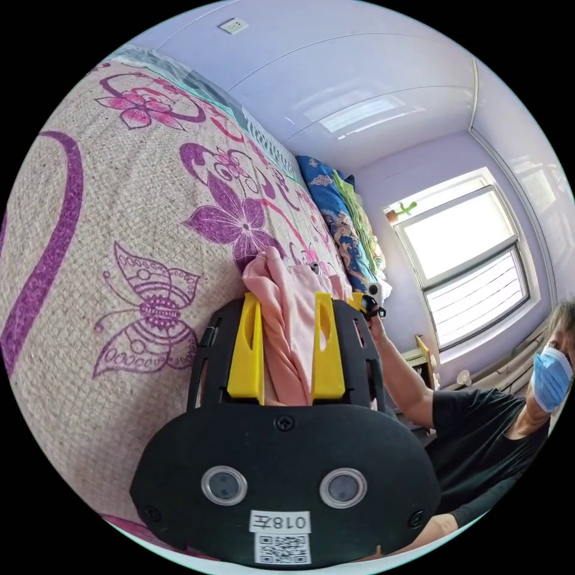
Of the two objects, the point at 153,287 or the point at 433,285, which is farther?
the point at 433,285

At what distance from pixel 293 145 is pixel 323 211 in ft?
2.064

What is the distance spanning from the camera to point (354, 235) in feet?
2.808

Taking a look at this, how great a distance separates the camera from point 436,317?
119.7cm

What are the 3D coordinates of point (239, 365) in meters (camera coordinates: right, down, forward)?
(-0.024, 0.034, 0.072)

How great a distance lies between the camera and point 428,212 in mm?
1133

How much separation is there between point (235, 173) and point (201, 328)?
25.3 cm

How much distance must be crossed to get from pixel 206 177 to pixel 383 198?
1626 mm

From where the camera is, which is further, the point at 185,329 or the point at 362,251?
the point at 362,251

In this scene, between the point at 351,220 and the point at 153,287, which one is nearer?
the point at 153,287

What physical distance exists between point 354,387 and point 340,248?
0.859 m

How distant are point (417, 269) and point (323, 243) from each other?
1.178 metres

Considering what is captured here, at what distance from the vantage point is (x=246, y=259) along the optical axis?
0.635 ft

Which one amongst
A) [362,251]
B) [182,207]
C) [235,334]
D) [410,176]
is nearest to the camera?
[235,334]

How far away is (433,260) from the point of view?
116.0 centimetres

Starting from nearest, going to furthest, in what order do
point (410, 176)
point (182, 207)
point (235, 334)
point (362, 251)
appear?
1. point (235, 334)
2. point (182, 207)
3. point (362, 251)
4. point (410, 176)

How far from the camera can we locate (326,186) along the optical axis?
93.7 centimetres

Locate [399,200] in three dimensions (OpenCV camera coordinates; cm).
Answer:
(98.6, -83.2, 119.9)

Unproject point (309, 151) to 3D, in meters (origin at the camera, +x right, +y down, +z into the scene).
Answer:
(0.142, -1.097, 1.031)

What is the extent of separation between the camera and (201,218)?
149mm

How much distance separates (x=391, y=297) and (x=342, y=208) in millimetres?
895

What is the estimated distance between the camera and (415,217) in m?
1.202

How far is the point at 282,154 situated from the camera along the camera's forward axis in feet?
2.665
